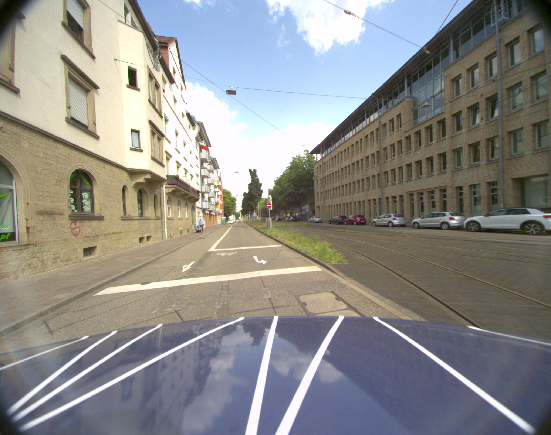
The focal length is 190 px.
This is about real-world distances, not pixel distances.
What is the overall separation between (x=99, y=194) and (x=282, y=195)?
167ft

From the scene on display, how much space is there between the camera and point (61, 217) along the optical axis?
686 centimetres

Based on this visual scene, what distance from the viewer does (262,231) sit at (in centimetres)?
2208

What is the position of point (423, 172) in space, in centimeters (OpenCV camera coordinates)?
(1588, -506, 2087)

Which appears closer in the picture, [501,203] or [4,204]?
[4,204]

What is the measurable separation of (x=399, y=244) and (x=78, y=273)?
1331 centimetres

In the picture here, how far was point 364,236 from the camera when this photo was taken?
13496 mm

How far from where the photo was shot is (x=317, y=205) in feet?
165

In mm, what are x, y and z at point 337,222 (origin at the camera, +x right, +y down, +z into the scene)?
(9670, 511, 30816)

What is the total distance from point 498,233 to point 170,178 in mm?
24014

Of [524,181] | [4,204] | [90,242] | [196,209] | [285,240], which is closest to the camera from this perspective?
[4,204]

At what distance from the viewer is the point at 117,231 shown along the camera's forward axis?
10.0 metres

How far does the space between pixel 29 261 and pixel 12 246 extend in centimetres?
58

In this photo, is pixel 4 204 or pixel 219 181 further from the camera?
pixel 219 181

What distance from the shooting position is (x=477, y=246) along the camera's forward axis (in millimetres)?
8359

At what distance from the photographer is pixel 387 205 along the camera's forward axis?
87.7ft

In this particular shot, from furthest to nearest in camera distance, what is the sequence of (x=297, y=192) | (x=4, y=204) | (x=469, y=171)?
(x=297, y=192), (x=469, y=171), (x=4, y=204)

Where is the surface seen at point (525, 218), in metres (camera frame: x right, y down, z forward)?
(13.59, -0.07, 10.57)

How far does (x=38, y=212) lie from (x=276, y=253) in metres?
8.07

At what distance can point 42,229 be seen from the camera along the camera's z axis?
6192 mm

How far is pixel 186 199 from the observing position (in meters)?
22.5

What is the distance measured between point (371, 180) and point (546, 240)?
21483 millimetres

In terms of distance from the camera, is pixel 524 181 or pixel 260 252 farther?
pixel 524 181
